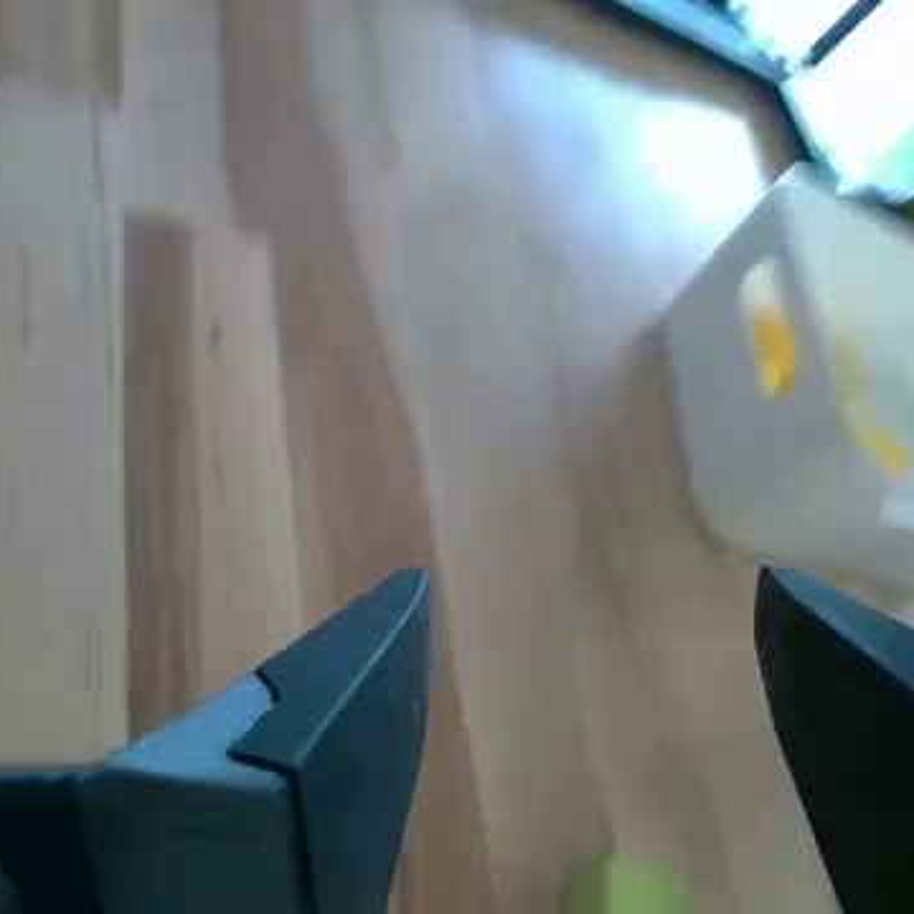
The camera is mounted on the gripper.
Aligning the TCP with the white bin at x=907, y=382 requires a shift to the right.
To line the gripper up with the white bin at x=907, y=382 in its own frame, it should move 208 mm right and 68 mm down.
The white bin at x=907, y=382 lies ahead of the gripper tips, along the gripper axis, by 365 mm.
